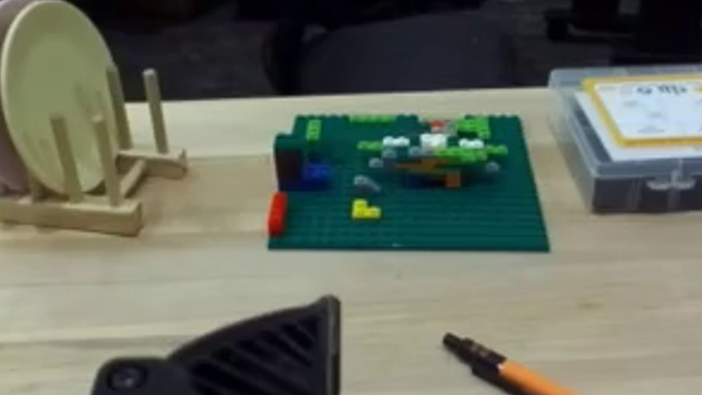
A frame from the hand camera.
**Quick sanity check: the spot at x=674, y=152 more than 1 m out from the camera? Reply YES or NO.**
NO.

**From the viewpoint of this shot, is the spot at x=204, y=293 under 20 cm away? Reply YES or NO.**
NO.

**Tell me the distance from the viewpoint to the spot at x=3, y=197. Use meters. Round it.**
Somewhere near 0.50 m.

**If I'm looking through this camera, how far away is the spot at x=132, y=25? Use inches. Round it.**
98 in from the camera.

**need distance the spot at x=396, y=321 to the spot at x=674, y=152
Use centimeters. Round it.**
Approximately 19 cm.

